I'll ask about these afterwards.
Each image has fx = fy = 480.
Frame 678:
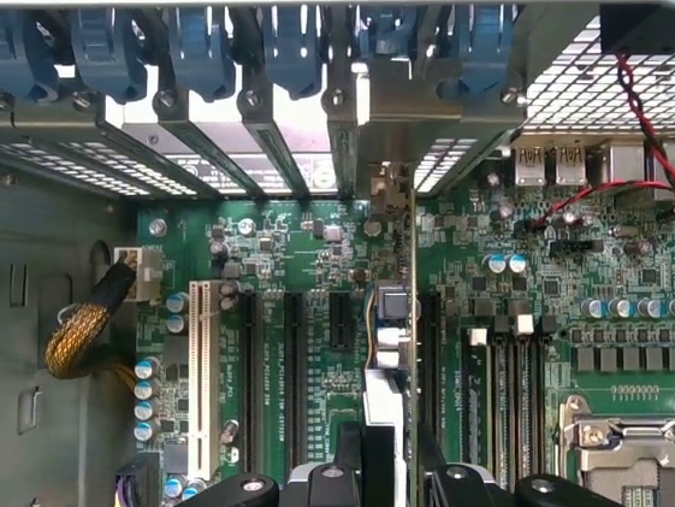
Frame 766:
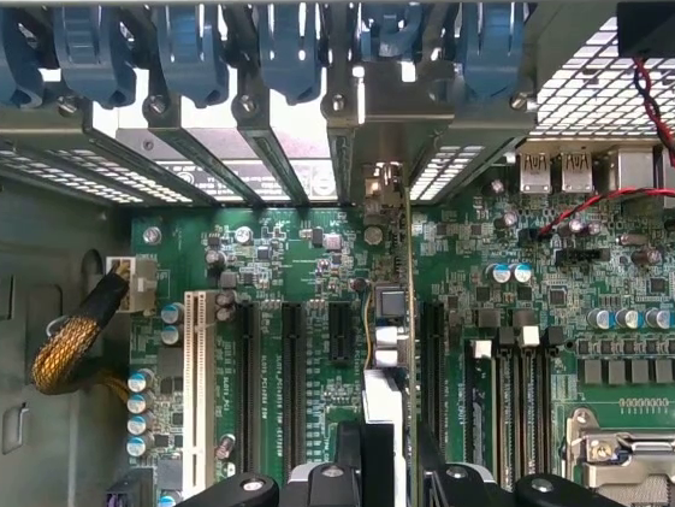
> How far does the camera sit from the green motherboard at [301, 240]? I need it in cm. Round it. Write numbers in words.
twenty-two centimetres
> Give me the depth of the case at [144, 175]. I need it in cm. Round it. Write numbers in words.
sixteen centimetres
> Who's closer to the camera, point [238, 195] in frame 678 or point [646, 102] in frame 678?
point [646, 102] in frame 678
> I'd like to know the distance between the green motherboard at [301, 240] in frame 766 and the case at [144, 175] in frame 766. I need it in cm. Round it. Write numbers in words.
eight centimetres
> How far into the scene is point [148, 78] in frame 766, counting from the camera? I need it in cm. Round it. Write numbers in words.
eleven centimetres
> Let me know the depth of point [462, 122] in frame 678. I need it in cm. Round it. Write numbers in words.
eleven centimetres
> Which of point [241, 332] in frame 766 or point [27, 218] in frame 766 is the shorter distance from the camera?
point [27, 218] in frame 766
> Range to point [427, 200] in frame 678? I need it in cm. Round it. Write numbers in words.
twenty-two centimetres
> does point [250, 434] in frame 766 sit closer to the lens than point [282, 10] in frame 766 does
no
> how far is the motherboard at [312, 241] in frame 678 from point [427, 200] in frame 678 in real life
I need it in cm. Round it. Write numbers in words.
six centimetres
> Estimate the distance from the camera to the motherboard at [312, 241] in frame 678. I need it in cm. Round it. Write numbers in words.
twenty-two centimetres
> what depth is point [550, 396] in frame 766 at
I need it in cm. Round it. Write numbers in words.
twenty-one centimetres
